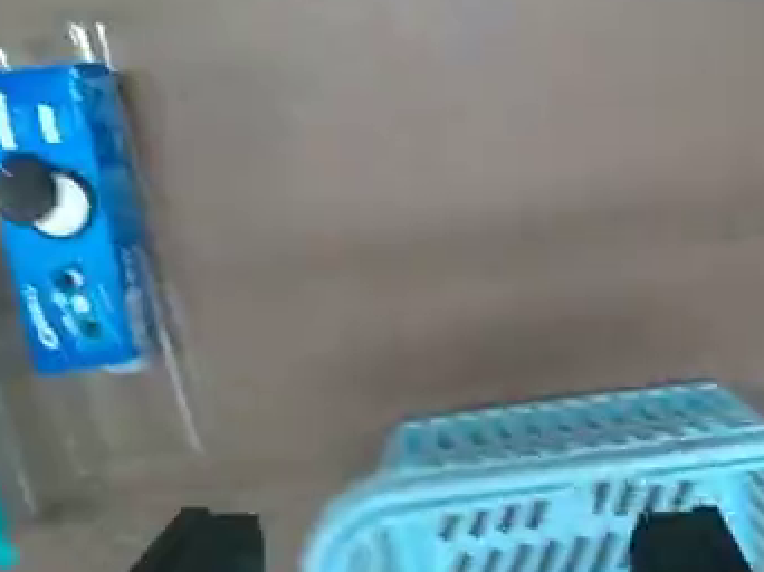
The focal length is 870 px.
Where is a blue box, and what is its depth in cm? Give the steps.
Location: (52, 119)
Edge pixels: (42, 68), (94, 368)
Size in the image = √((94 − 42)² + (368 − 68)²) = 304 px
Actual size ≈ 17.4 cm
Distance from the camera = focal length × actual size / size in the image = 870 × 17.4 / 304 = 49.8 cm
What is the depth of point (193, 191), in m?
0.576
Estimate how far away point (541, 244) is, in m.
0.601
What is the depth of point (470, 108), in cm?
57.9
